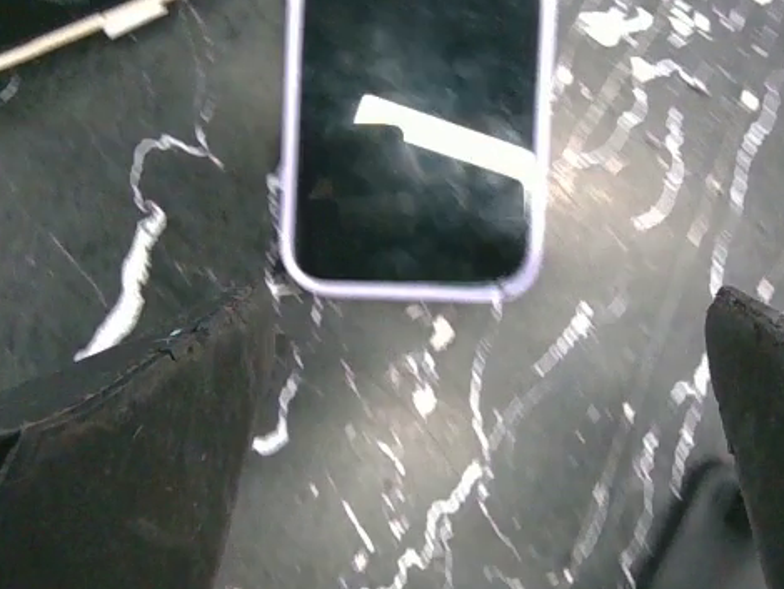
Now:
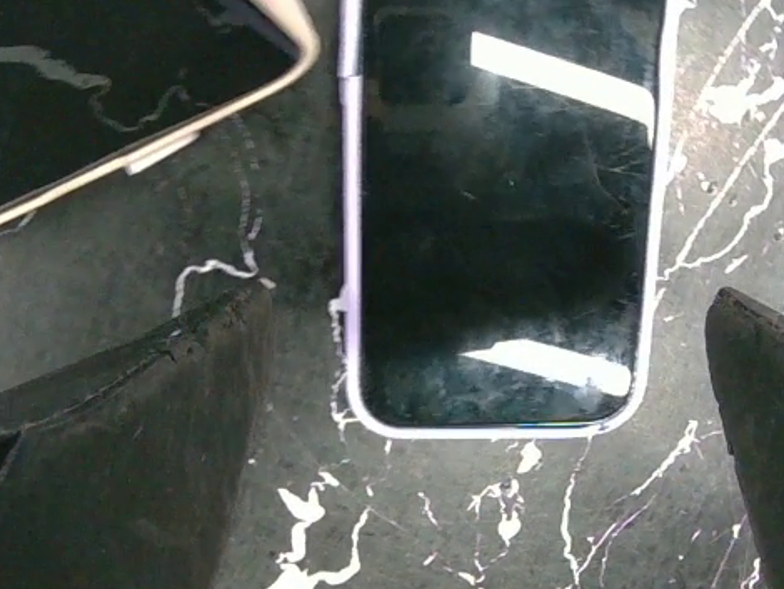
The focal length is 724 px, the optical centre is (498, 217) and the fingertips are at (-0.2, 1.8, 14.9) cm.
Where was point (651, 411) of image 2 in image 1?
[547, 287]
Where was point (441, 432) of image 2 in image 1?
[363, 290]
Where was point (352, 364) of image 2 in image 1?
[287, 230]
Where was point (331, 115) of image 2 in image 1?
[276, 11]
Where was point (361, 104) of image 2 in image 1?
[302, 1]
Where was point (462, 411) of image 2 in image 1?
[381, 270]
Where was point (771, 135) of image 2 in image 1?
[638, 56]
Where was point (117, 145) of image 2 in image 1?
[98, 5]
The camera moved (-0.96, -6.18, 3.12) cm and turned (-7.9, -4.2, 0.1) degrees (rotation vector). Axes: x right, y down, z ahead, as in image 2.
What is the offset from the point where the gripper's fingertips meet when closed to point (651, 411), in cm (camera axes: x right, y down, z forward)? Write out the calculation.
In image 1: (547, 287)
Lens distortion: small
Without the rotation = (547, 287) rotated by (7.9, 4.2, -0.1) degrees = (601, 187)
Parallax in y = 187 - 411 = -224 px
Pixels from centre = 187 - 217 = -30 px
Depth = (focal length * move down - pixels from centre * move ahead) / parallax = (724 * (-6.18) - (-30) * 3.12) / (-224) = (-4474.32 - (-93.6)) / (-224) = -4380.72 / (-224) = 19.6 cm
Right of the camera = (x - centre x) * depth / focal length = (651 - 498) * 19.6 / 724 = 4.1 cm
Down from the camera = (y - centre y) * depth / focal length = (411 - 217) * 19.6 / 724 = 5.3 cm
From the fingertips = (right, down, depth) - fingertips = (4.1, 5.3, 19.6) - (-0.2, 1.8, 14.9) = (4.3, 3.5, 4.7) cm
Would the fingertips close on that exact spot? no
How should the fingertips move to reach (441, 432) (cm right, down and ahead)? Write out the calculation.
In image 1: (363, 290)
Lens distortion: small
Without the rotation = (363, 290) rotated by (7.9, 4.2, -0.1) degrees = (418, 190)
Parallax in y = 190 - 432 = -242 px
Pixels from centre = 190 - 217 = -27 px
Depth = (focal length * move down - pixels from centre * move ahead) / parallax = (724 * (-6.18) - (-27) * 3.12) / (-242) = (-4474.32 - (-84.24)) / (-242) = -4390.08 / (-242) = 18.1 cm
Right of the camera = (x - centre x) * depth / focal length = (441 - 498) * 18.1 / 724 = -1.4 cm
Down from the camera = (y - centre y) * depth / focal length = (432 - 217) * 18.1 / 724 = 5.4 cm
From the fingertips = (right, down, depth) - fingertips = (-1.4, 5.4, 18.1) - (-0.2, 1.8, 14.9) = (-1.2, 3.6, 3.2) cm
Would the fingertips close on that exact spot? no
